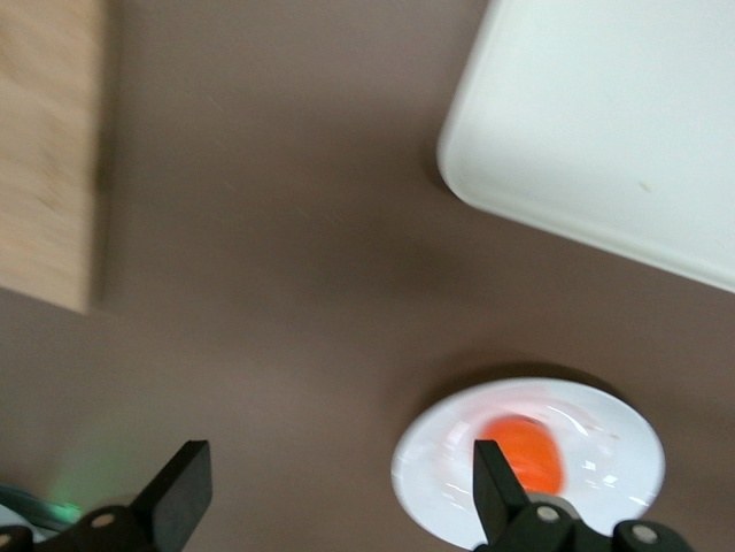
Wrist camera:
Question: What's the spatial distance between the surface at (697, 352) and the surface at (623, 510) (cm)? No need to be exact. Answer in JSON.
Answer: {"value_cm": 16}

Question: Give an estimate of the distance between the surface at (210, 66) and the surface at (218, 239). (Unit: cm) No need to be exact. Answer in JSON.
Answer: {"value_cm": 12}

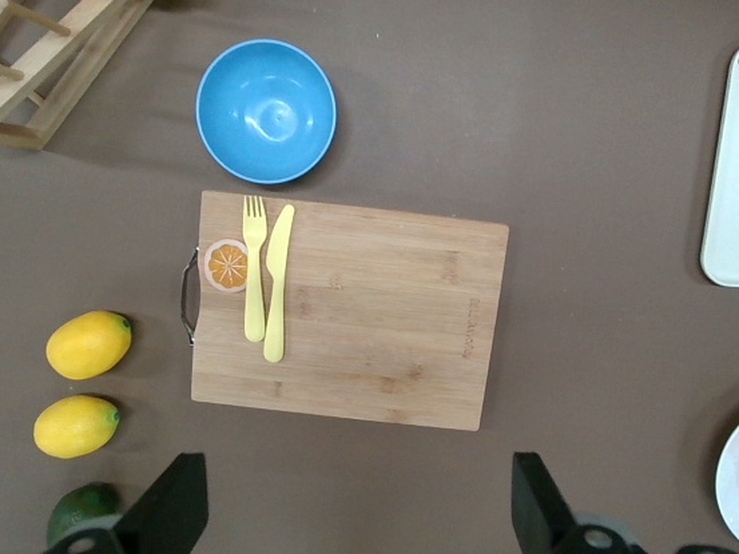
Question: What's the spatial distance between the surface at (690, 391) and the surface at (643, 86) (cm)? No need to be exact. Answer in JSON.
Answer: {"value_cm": 35}

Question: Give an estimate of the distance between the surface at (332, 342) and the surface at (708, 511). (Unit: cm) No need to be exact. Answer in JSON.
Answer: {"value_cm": 50}

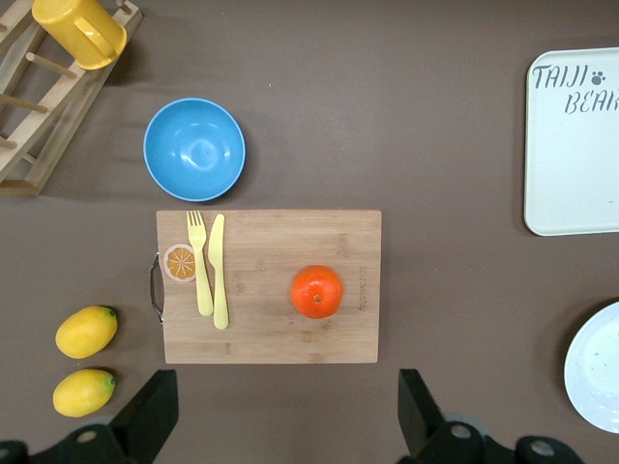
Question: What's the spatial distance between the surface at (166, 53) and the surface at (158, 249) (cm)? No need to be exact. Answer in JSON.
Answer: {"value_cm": 28}

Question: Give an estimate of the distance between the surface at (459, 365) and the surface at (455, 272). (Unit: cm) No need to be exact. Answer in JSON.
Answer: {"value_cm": 16}

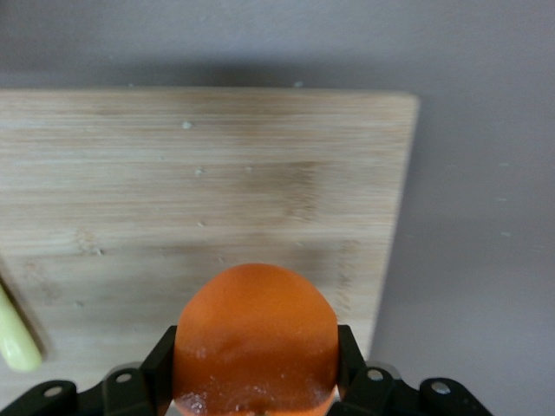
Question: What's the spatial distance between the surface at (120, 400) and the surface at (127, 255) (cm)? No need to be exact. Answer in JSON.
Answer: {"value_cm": 11}

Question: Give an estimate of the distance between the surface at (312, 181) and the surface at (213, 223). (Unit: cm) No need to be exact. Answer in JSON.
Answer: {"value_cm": 6}

